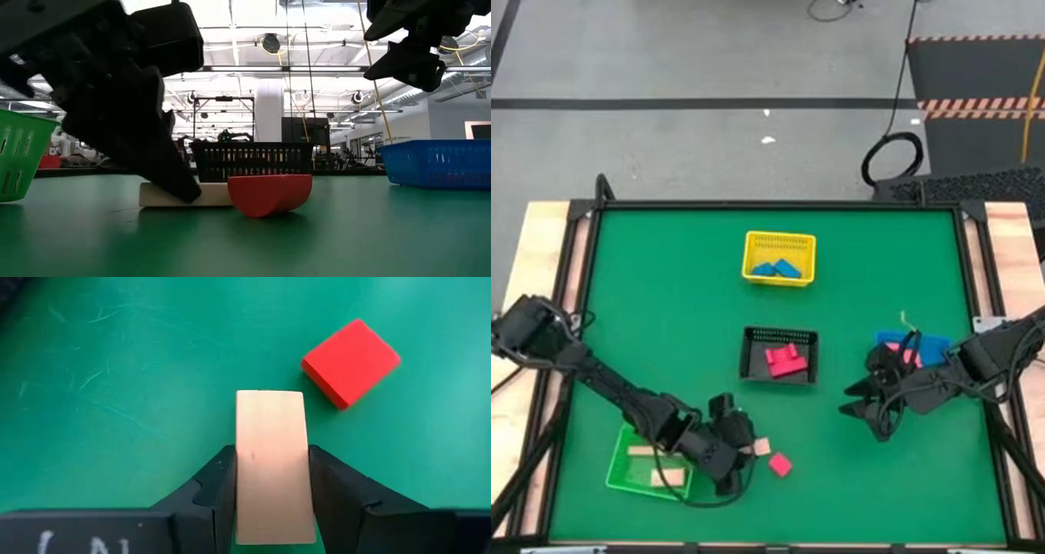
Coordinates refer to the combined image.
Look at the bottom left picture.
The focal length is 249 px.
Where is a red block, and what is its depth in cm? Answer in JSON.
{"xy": [350, 362], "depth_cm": 10.2}
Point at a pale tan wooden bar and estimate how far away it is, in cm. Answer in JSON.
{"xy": [270, 423], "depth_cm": 9.6}
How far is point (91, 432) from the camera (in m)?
0.10
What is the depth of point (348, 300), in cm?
13.8
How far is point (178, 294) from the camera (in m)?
0.13
